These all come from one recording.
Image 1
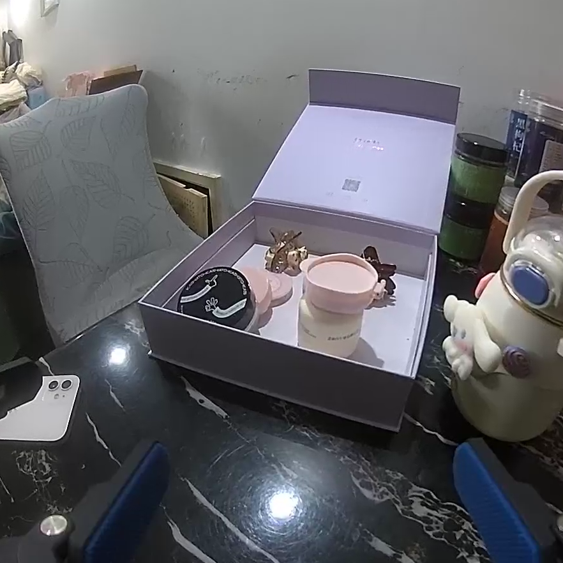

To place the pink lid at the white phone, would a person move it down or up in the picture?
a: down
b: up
a: down
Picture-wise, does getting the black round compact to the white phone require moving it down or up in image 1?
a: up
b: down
b: down
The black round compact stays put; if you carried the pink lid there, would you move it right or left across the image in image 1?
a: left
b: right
a: left
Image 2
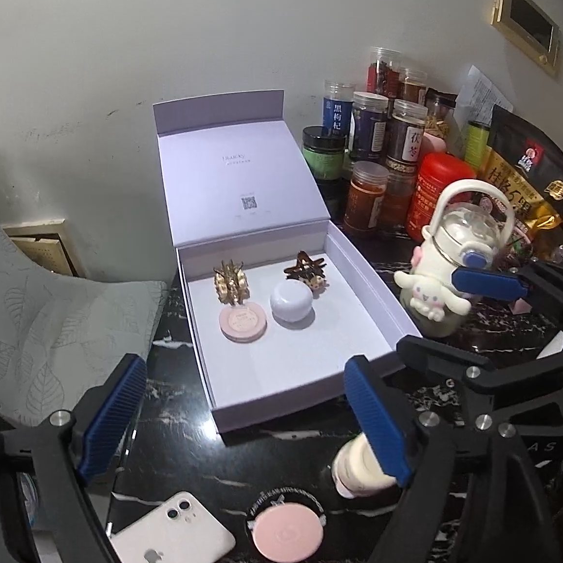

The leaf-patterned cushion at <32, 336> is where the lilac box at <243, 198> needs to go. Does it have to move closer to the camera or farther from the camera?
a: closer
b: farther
b: farther
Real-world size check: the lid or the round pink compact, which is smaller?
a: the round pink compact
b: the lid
a: the round pink compact
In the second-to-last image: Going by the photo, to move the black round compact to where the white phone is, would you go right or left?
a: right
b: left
b: left
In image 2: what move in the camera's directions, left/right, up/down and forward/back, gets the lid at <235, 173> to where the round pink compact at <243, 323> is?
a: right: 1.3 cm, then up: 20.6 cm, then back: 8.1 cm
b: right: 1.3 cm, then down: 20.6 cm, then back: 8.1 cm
b: right: 1.3 cm, then down: 20.6 cm, then back: 8.1 cm
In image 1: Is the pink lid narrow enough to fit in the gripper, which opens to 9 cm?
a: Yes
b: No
a: Yes
